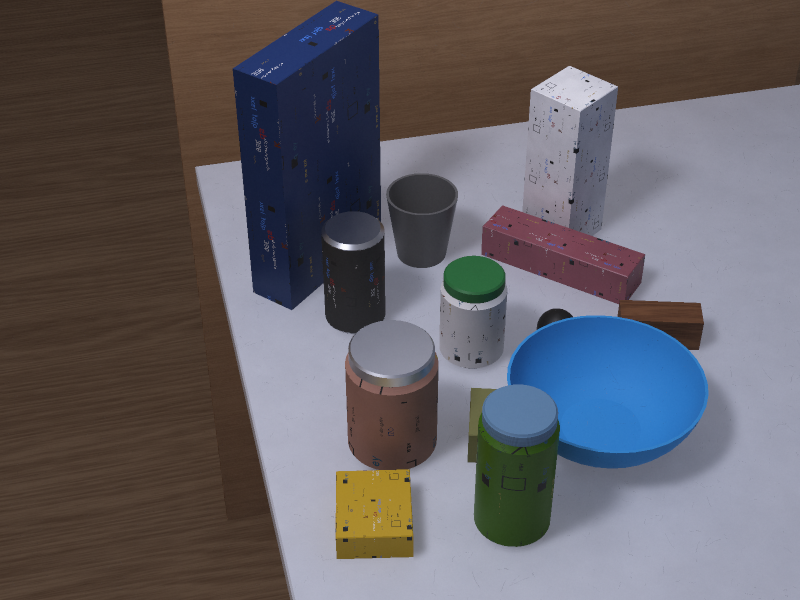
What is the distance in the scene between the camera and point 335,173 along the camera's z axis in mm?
1462

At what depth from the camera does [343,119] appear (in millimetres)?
1435

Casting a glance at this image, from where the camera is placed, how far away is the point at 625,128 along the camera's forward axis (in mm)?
1776

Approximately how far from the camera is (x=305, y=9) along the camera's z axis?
172.0 cm

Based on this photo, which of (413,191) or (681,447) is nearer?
(681,447)

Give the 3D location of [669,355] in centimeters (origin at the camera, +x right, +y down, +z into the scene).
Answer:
(27.2, 5.6, 136.1)

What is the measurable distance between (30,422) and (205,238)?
75.6 cm

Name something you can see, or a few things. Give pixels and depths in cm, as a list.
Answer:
- box (308, 144): 139.6 cm

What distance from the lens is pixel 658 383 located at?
136.7cm

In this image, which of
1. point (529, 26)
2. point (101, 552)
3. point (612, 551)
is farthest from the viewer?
point (101, 552)

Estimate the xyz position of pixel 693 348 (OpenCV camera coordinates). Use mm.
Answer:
(313, 52, 1441)

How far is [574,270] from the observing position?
150.6 centimetres

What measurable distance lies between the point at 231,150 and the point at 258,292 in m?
0.377

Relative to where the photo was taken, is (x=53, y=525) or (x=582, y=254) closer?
(x=582, y=254)

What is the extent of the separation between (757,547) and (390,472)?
0.344 meters

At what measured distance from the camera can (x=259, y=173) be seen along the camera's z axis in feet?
4.580

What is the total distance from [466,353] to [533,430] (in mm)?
263

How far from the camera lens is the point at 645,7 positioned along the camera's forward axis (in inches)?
72.47
